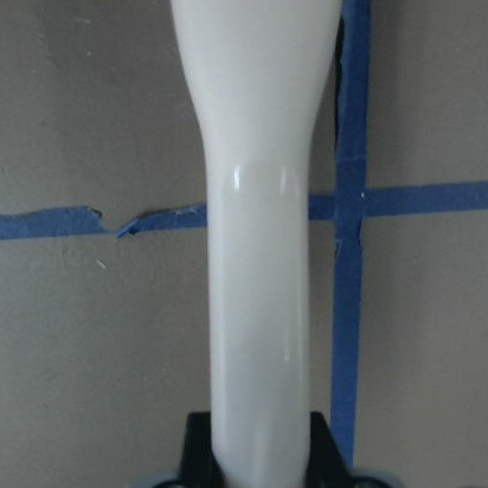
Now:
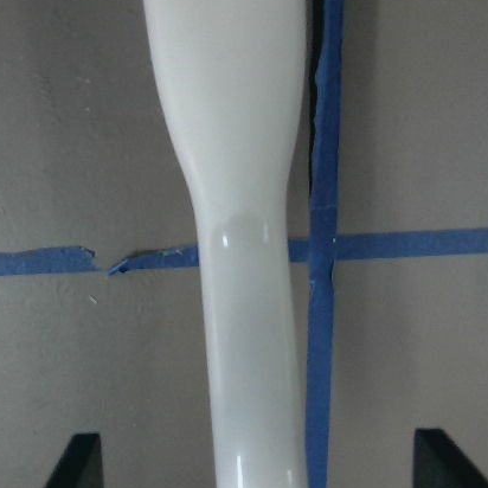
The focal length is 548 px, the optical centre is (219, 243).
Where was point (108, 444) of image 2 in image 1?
[121, 415]
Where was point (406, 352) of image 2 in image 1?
[440, 315]
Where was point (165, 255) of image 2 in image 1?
[178, 214]
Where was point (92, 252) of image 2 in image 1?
[100, 213]
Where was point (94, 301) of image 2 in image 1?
[102, 266]
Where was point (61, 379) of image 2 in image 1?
[70, 349]
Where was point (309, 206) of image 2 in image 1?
[335, 157]
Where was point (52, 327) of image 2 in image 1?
[59, 294]
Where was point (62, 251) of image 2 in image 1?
[66, 212]
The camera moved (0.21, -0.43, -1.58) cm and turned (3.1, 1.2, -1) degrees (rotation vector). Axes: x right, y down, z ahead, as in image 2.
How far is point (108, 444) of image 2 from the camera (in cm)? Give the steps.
Match in image 1: (121, 415)
Lens distortion: small
Corrected for the turn = (121, 415) rotated by (-3.1, -1.2, 1) degrees = (104, 447)
Disparity in x = 104 - 108 = -4 px, too small to triangulate
Depth by eye ≈ 22.4 cm
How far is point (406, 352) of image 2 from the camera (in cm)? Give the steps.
Match in image 1: (440, 315)
Lens distortion: small
Corrected for the turn = (440, 315) rotated by (-3.1, -1.2, 1) degrees = (427, 348)
Disparity in x = 427 - 406 = 21 px
Pixels from centre = 427 - 219 = 208 px
Depth = (focal length * move right - pixels from centre * move ahead) / disparity = (548 * 0.21 - 208 * (-1.58)) / 21 = (115.08 - (-328.64)) / 21 = 443.72 / 21 = 21.1 cm
